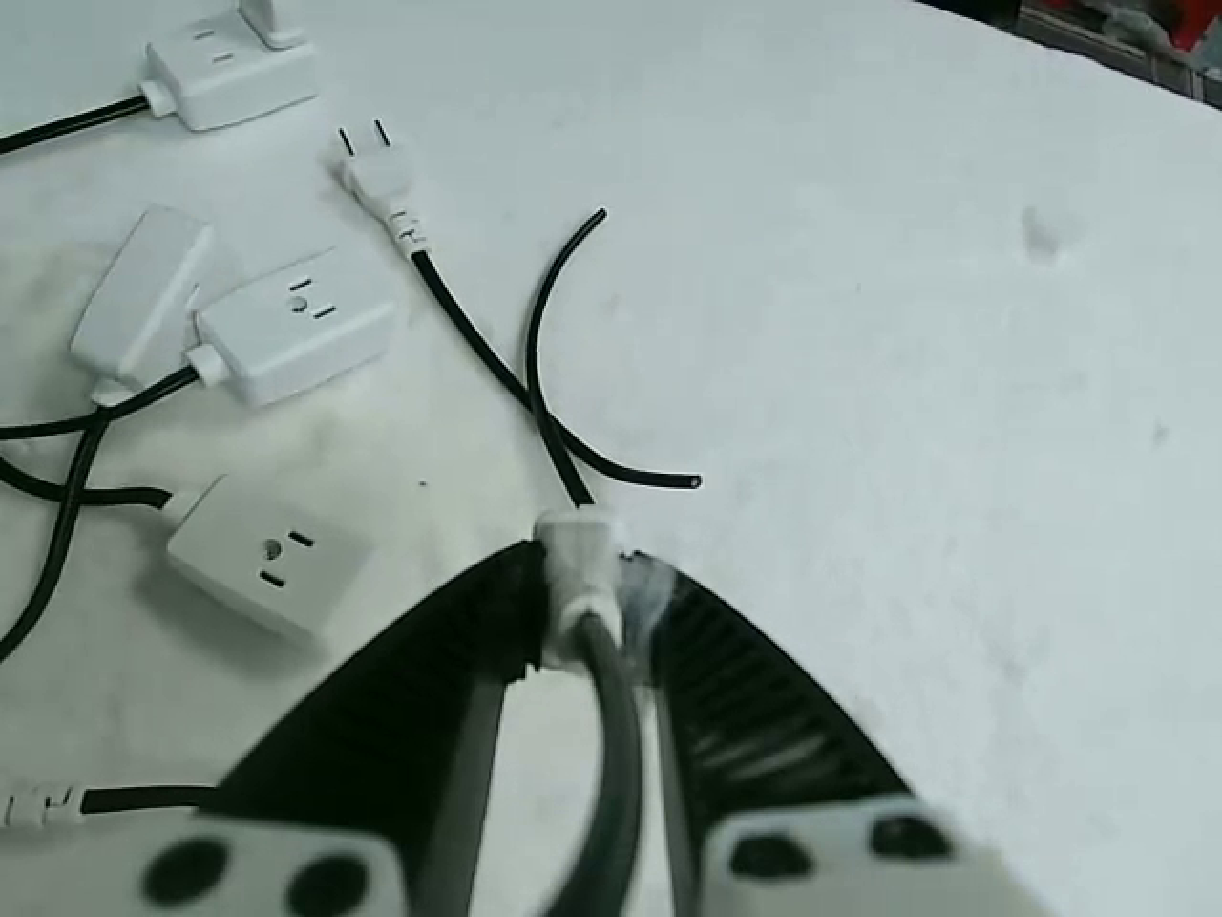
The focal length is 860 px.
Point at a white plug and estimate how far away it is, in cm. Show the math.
Position in the image: (239, 65)
Opposite edges: (146, 96), (304, 39)
Apparent size = √((304 - 146)² + (96 - 39)²) = 168 px
Actual size ≈ 5.3 cm
Distance from the camera = focal length × actual size / apparent size = 860 × 5.3 / 168 = 27.1 cm
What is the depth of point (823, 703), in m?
0.100
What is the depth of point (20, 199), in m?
0.265
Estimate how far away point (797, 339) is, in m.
0.296
